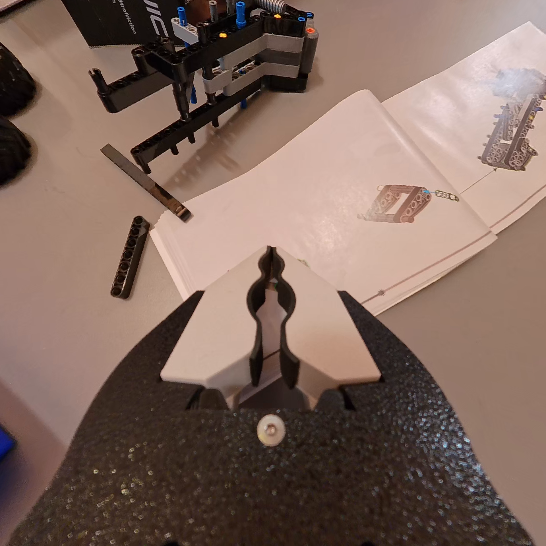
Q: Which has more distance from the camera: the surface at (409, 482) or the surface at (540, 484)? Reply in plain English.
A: Given the surface at (540, 484) and the surface at (409, 482), the farther one from the lens is the surface at (540, 484).
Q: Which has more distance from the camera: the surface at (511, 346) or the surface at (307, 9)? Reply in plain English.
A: Given the surface at (307, 9) and the surface at (511, 346), the farther one from the lens is the surface at (307, 9).
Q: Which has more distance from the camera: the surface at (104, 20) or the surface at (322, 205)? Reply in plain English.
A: Given the surface at (322, 205) and the surface at (104, 20), the farther one from the lens is the surface at (104, 20).
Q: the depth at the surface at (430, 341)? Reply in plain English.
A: In camera coordinates, the surface at (430, 341) has a depth of 14.0 centimetres.
